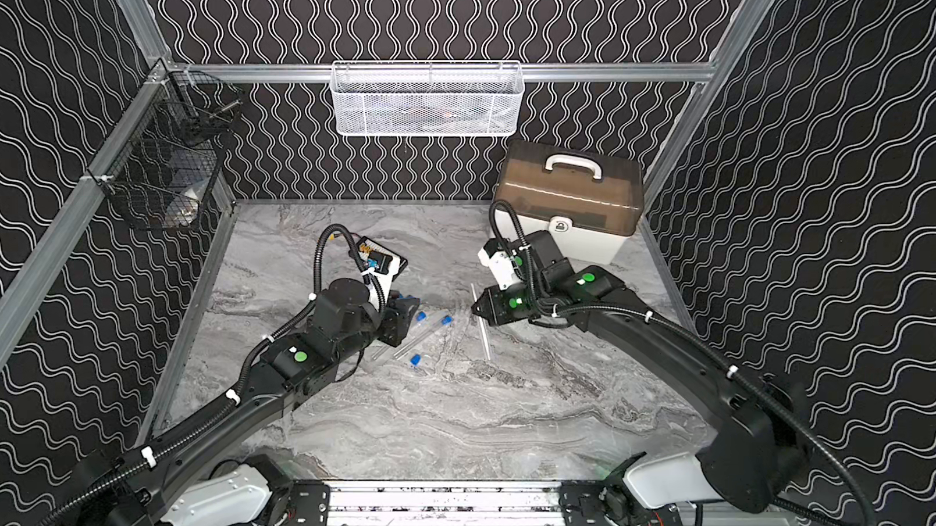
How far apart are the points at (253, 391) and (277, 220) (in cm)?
75.1
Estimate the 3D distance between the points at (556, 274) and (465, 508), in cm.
46.1
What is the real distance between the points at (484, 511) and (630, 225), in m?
0.678
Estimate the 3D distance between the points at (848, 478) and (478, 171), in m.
0.944
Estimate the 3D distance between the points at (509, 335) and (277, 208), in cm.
71.9
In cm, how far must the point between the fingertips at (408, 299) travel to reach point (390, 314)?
10.8
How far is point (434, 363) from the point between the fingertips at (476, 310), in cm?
18.7
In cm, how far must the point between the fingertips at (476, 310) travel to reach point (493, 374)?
18.9
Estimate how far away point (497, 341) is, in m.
0.968
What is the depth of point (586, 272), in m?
0.601
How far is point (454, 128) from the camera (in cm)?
92.4
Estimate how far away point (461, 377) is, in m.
0.912
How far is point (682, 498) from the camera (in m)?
0.563
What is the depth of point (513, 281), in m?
0.733
